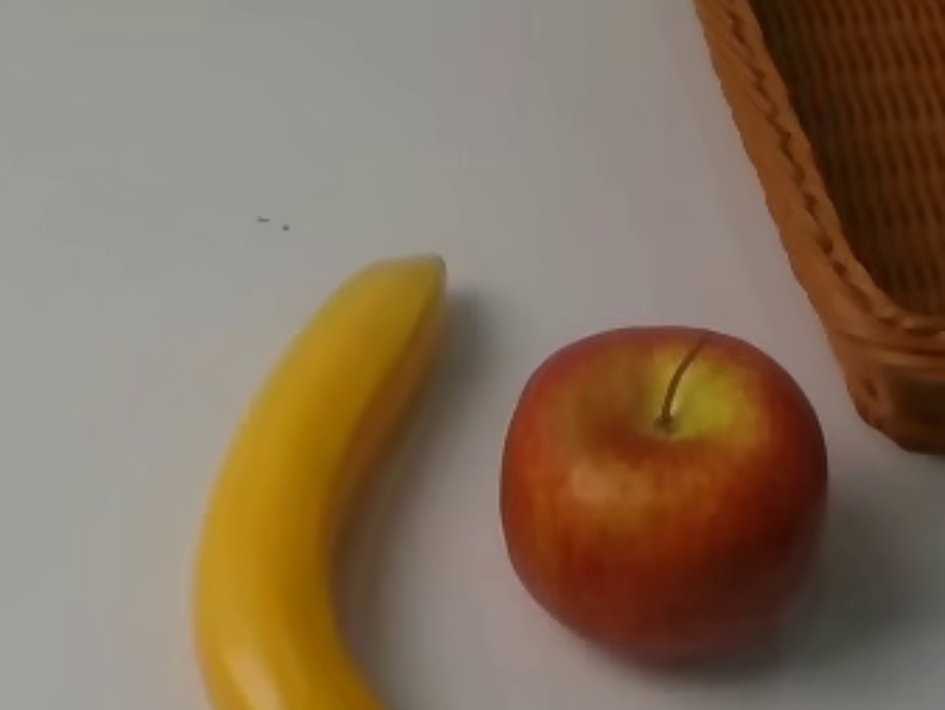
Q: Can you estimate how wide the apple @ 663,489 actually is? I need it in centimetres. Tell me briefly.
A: The true width of the apple @ 663,489 is 8 centimetres.
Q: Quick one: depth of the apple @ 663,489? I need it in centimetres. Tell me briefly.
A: The distance between the lens and the apple @ 663,489 is 39 centimetres.
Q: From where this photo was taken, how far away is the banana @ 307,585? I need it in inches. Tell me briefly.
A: The banana @ 307,585 appears at a camera distance of 17 inches.
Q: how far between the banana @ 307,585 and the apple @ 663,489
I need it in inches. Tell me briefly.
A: The vector from the banana @ 307,585 to the apple @ 663,489 has a length of 4 inches.
